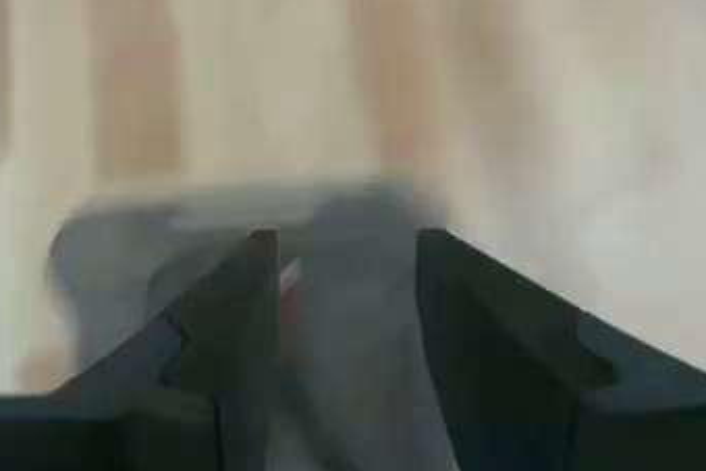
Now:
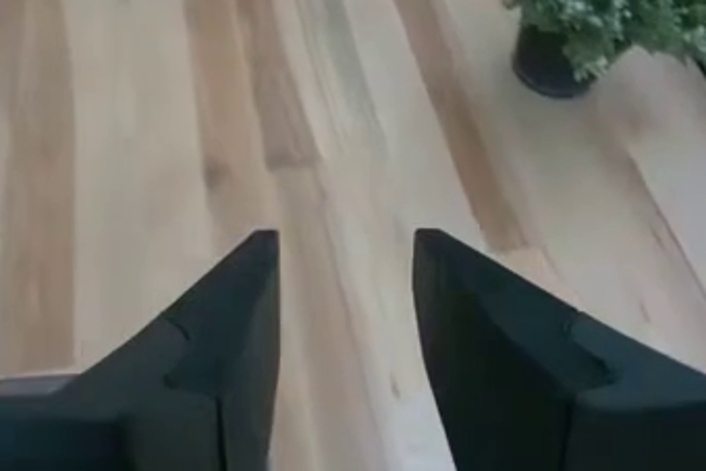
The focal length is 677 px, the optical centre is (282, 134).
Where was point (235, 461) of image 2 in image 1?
on the gripper
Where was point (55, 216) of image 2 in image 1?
out of view
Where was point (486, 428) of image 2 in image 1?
on the gripper
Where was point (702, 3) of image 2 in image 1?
out of view
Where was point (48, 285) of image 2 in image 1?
[150, 81]
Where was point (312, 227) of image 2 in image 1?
out of view
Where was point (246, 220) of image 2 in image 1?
out of view
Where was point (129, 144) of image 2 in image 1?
out of view
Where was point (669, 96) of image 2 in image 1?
out of view
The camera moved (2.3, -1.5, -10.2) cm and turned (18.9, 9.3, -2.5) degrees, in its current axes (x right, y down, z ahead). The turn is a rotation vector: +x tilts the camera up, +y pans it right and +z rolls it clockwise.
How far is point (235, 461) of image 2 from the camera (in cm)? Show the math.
Same point in image 1: it moves with the camera, so can't triangulate
Depth ≈ 6.5 cm
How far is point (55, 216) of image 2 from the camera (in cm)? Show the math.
Same point in image 1: out of view, so can't triangulate
Depth ≈ 44.4 cm
